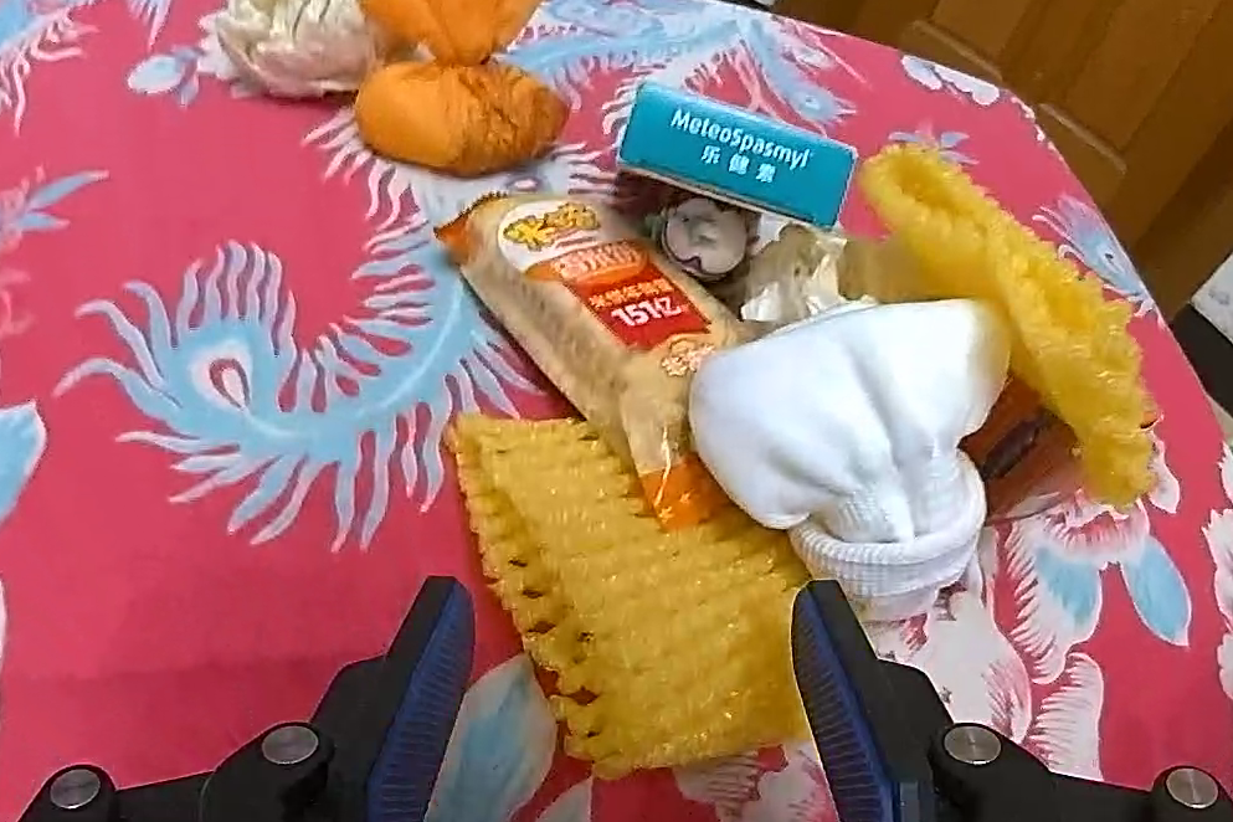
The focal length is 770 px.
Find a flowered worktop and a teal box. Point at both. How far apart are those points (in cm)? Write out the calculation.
Flowered worktop: at (37, 319), depth ≈ 15.3 cm
Teal box: at (739, 154), depth ≈ 15.3 cm
Offset in the image plane ≈ 17.9 cm
Depth offset = 15.3 - 15.3 = 0.0 cm
Distance = sqrt(offset in the image plane^2 + depth offset^2) = sqrt(17.9^2 + 0.0^2) = 17.9 cm
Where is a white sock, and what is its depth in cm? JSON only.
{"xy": [857, 419], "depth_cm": 12.9}
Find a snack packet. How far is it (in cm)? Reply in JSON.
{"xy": [609, 319], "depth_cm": 16.5}
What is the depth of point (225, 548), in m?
0.139
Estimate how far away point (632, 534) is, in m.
0.138
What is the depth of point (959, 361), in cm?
12.9
